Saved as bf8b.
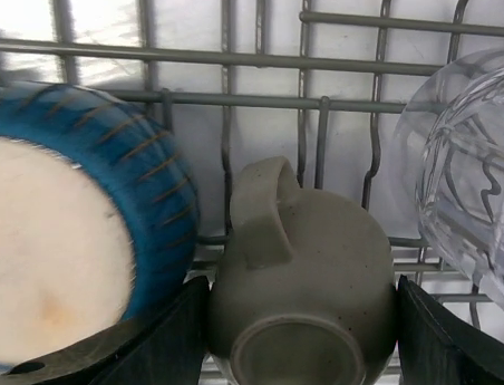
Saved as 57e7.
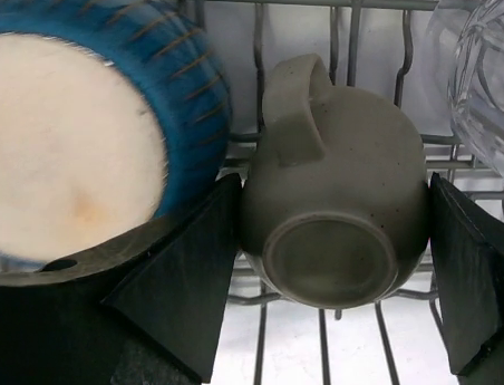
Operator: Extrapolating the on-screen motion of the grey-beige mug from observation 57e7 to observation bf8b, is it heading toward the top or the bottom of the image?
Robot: the bottom
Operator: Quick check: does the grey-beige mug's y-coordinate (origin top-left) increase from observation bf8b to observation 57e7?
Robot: no
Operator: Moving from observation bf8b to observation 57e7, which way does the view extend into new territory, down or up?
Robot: down
